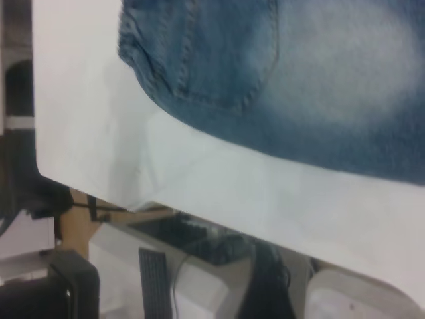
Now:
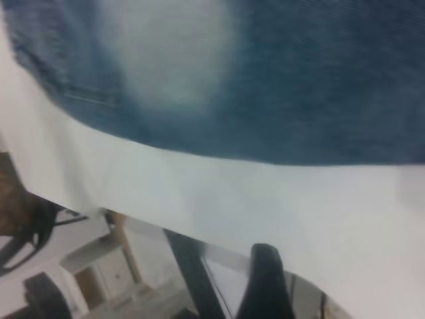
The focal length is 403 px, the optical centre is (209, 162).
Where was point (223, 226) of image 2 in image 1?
[297, 236]
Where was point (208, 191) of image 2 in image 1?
[291, 204]
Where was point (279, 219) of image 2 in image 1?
[363, 237]
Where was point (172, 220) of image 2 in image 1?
[232, 226]
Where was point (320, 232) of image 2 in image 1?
[401, 253]
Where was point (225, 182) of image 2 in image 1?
[314, 198]
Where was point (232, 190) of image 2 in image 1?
[320, 206]
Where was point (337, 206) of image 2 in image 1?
[422, 233]
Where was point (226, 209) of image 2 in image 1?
[307, 222]
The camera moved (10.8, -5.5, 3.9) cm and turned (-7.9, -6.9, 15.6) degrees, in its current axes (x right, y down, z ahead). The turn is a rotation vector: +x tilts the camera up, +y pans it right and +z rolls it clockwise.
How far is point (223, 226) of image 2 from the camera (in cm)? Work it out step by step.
Same point in image 1: (297, 236)
Lens distortion: small
Without the rotation = (297, 236) rotated by (7.9, 6.9, -15.6) degrees = (357, 148)
Shift in x = 357 - 223 = 134 px
Pixels from centre = 357 - 209 = 148 px
Depth = (focal length * move right - pixels from centre * move ahead) / shift = (403 * 10.8 - 148 * 3.9) / 134 = (4352.4 - 577.2) / 134 = 3775.2 / 134 = 28.2 cm
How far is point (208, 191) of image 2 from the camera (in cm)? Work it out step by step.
Same point in image 1: (291, 204)
Lens distortion: small
Without the rotation = (291, 204) rotated by (7.9, 6.9, -15.6) degrees = (343, 118)
Shift in x = 343 - 208 = 135 px
Pixels from centre = 343 - 209 = 134 px
Depth = (focal length * move right - pixels from centre * move ahead) / shift = (403 * 10.8 - 134 * 3.9) / 135 = (4352.4 - 522.6) / 135 = 3829.8 / 135 = 28.4 cm
